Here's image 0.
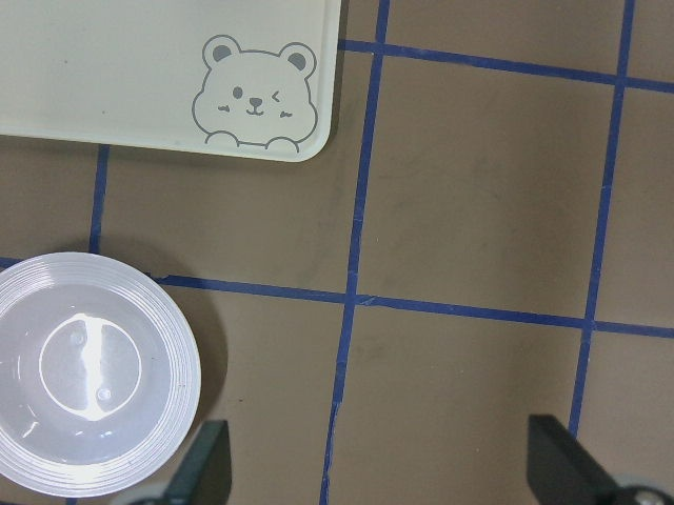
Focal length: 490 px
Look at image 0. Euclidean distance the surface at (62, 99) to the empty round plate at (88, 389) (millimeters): 273
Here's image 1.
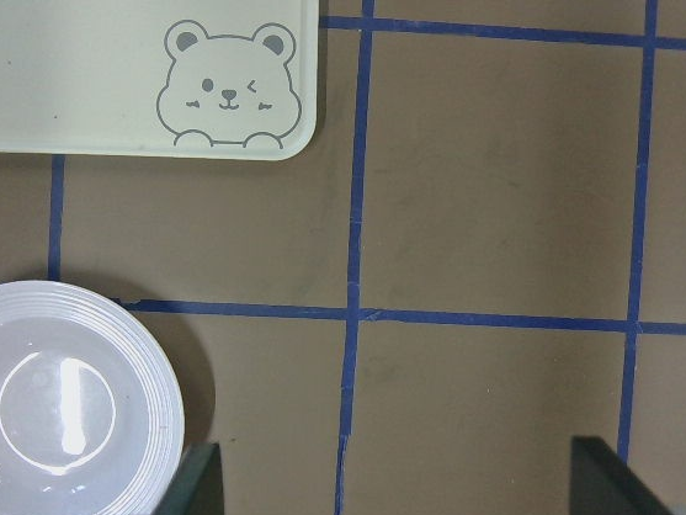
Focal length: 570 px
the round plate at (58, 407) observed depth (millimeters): 474
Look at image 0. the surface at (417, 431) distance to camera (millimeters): 487
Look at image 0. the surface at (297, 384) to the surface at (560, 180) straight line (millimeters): 325
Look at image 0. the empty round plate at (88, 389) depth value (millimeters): 465
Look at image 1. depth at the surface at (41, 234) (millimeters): 471
